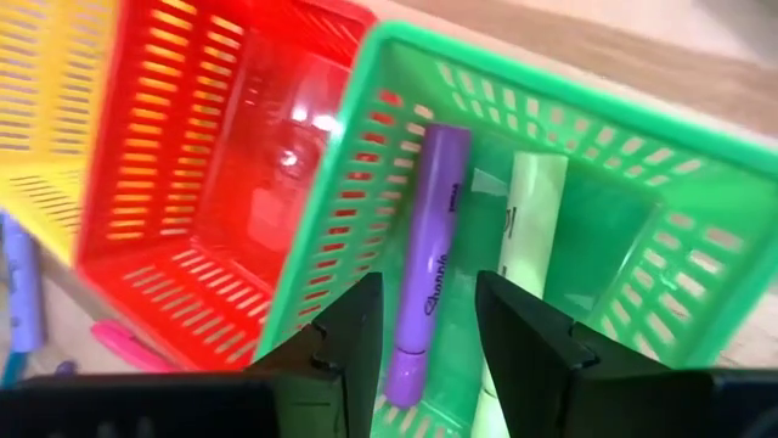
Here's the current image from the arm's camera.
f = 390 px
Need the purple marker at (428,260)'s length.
It comes to about 4.6 inches.

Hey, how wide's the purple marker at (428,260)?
Looks like 0.6 inches.

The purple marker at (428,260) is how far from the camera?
Around 6.1 inches.

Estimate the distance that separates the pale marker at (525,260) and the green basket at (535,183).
I'd say 1.1 inches.

